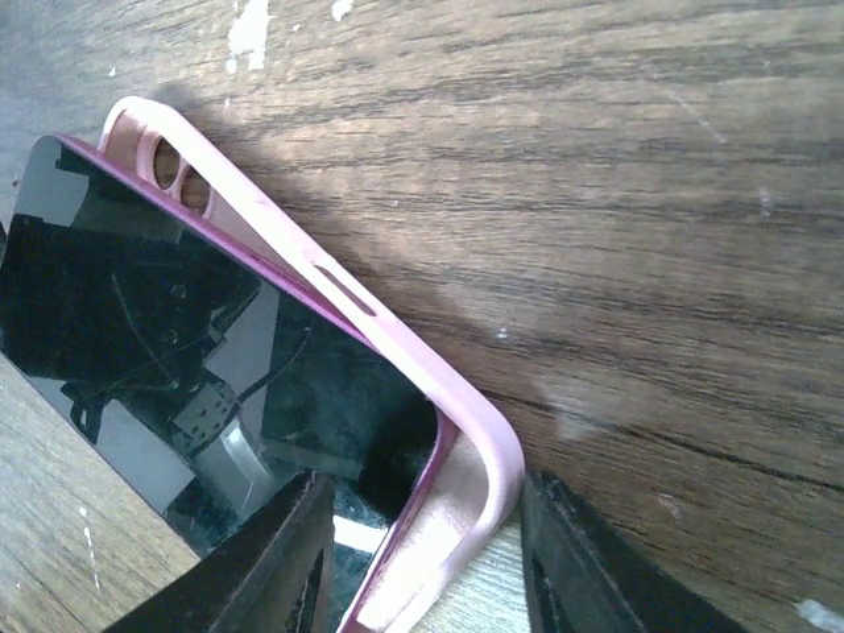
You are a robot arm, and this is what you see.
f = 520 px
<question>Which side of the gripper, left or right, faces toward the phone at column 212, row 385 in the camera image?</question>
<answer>left</answer>
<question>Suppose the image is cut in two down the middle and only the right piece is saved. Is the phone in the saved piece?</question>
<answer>no</answer>
